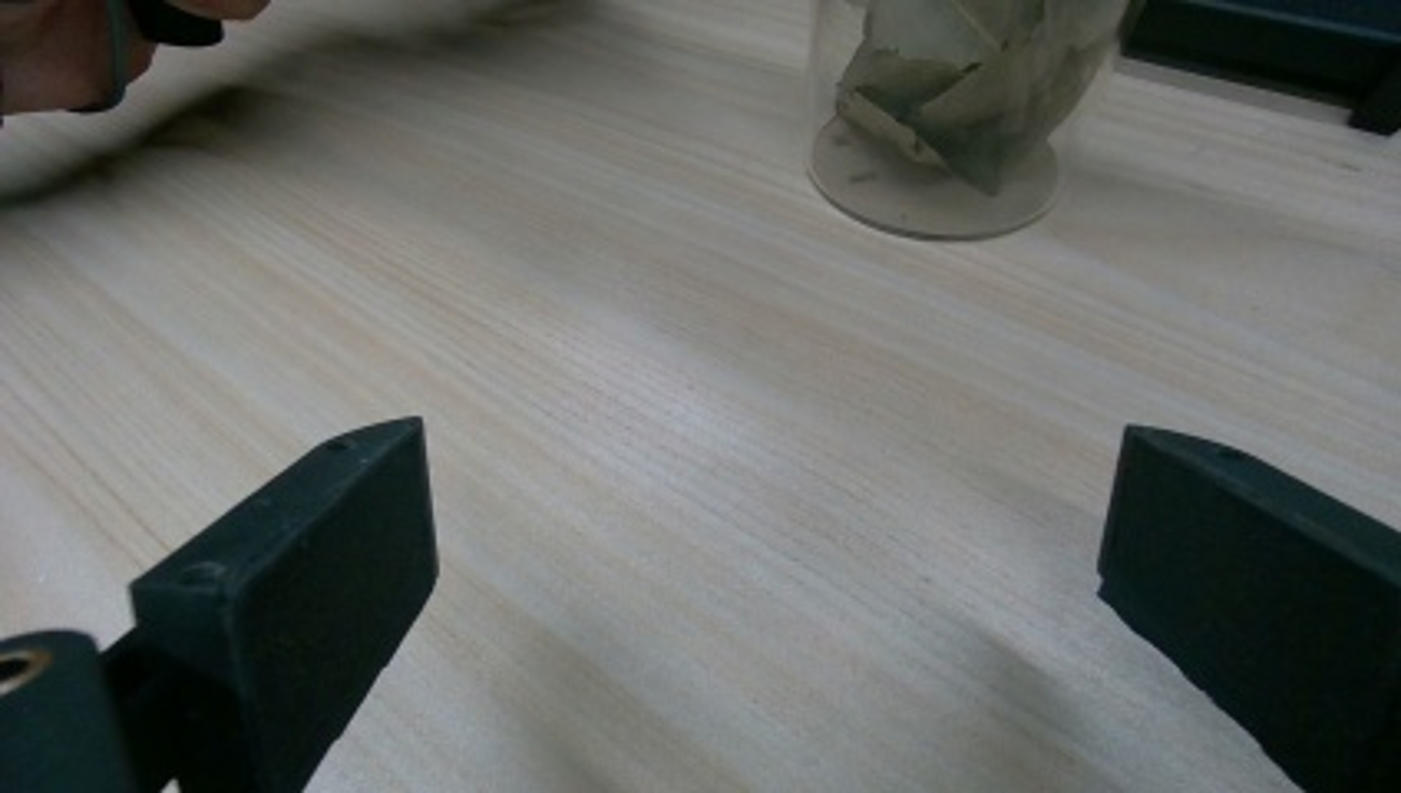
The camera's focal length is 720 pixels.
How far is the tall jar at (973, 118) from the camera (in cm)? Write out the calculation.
Real span ≈ 5.5 cm
Endpoints: (811, 118), (1068, 118)
Span in the image = 1068 − 811 = 257 px
Distance from the camera = focal length × real span / span in the image = 720 × 5.5 / 257 = 15.4 cm
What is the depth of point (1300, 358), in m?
0.140
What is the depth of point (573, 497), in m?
0.131
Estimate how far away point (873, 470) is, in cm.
13.1
